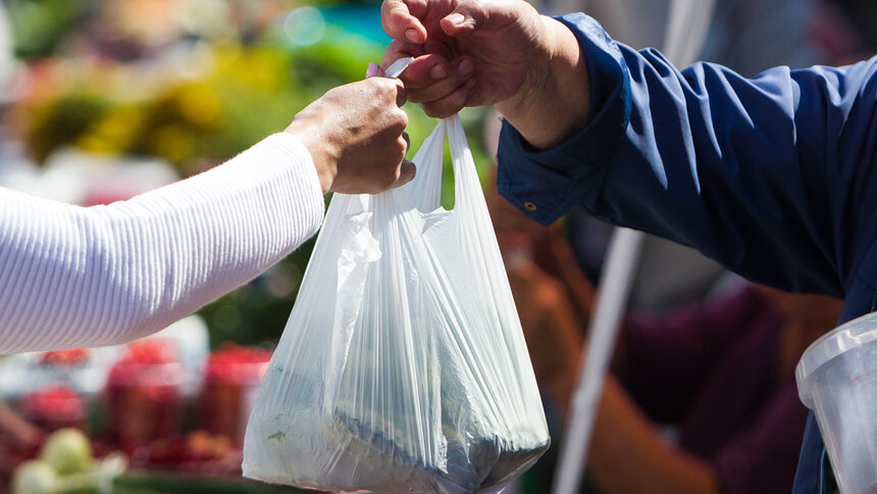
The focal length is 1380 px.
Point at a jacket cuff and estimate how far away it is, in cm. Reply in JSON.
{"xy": [584, 148], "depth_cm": 83.3}
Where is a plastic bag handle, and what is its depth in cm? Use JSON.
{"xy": [462, 165], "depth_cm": 81.9}
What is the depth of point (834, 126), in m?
0.809
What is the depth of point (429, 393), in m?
0.766
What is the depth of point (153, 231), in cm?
69.6
